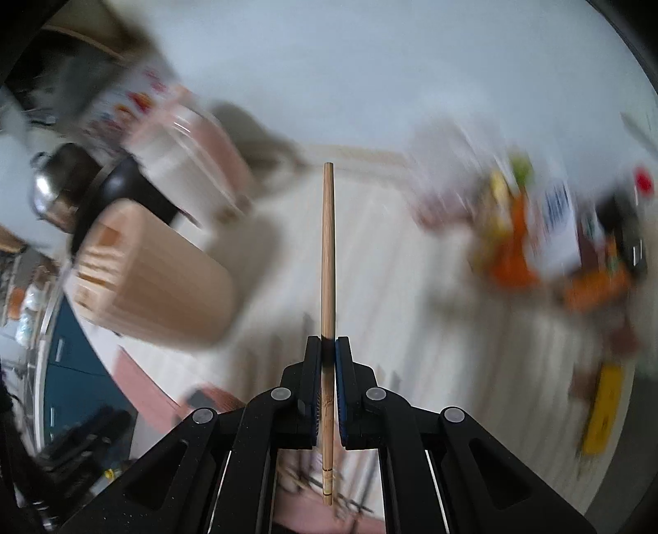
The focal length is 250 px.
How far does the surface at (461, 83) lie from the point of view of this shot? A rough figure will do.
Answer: 0.18 meters, roughly.
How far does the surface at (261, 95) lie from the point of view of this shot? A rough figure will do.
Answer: 0.29 meters, roughly.
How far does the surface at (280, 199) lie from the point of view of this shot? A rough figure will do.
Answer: 0.42 meters, roughly.
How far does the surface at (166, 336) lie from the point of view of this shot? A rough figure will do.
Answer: 0.24 meters, roughly.
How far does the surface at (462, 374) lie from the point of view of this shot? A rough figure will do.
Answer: 0.27 meters, roughly.
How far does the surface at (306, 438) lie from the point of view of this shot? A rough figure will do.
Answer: 0.06 meters, roughly.
